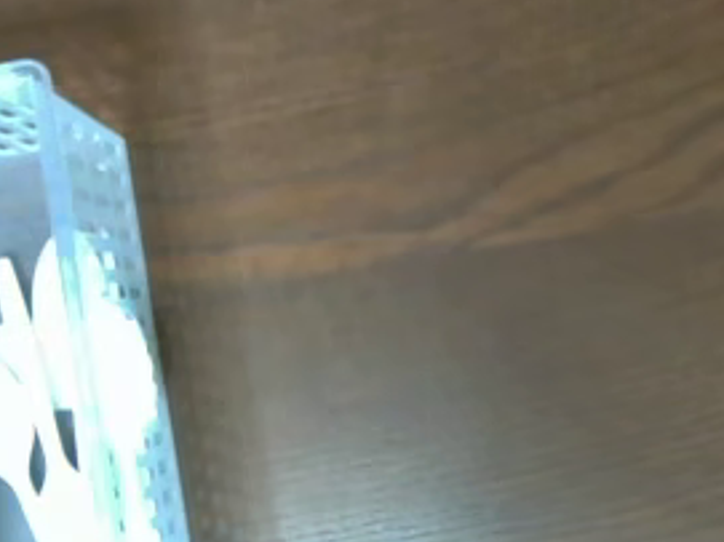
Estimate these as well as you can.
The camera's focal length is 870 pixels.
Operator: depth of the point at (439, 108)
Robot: 41.3 centimeters.
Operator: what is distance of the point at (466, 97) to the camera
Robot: 41.1 centimeters.
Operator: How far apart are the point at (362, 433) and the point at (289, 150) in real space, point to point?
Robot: 13.9 centimeters.
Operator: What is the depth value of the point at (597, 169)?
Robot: 39.9 centimeters.
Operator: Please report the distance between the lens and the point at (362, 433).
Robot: 41.3 centimeters.
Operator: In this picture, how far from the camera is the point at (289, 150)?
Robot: 42.5 centimeters.
